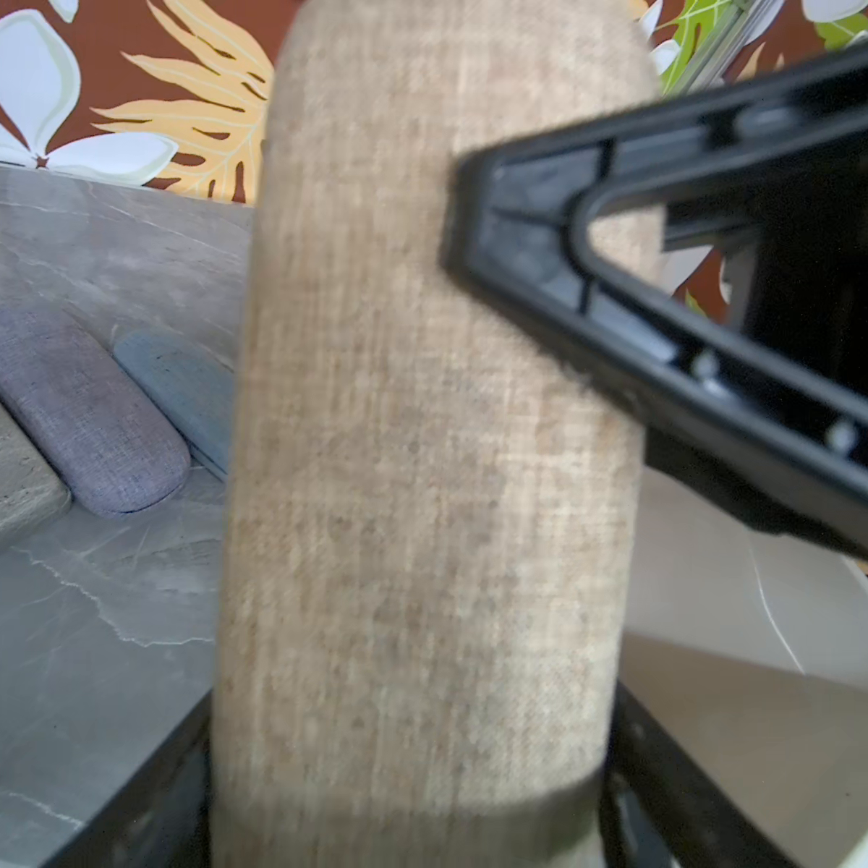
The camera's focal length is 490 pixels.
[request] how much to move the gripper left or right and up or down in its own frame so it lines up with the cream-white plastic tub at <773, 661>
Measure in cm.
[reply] Right by 21.3 cm; down by 15.8 cm.
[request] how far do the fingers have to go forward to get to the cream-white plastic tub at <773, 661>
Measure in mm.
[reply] 137 mm.
